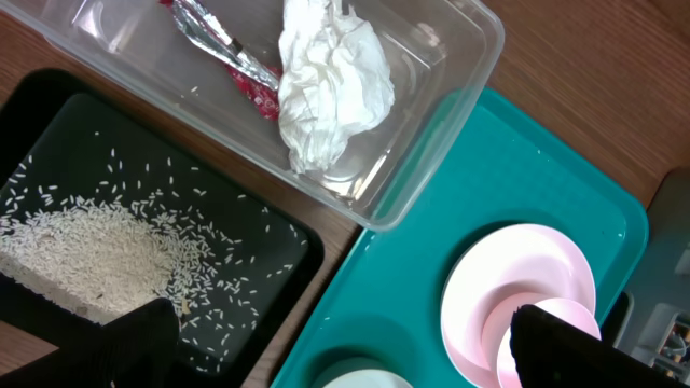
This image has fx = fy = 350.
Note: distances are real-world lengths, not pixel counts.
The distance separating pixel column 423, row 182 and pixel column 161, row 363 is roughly 0.202 metres.
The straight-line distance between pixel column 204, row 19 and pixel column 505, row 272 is 0.375 metres.
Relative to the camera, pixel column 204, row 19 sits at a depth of 0.265 metres.
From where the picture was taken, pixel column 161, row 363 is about 0.088 metres away.
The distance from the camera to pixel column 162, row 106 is 0.285 metres.
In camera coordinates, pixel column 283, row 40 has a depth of 0.285 metres.
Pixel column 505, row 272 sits 0.382 metres from the camera.
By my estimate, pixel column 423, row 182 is 0.254 metres from the camera.
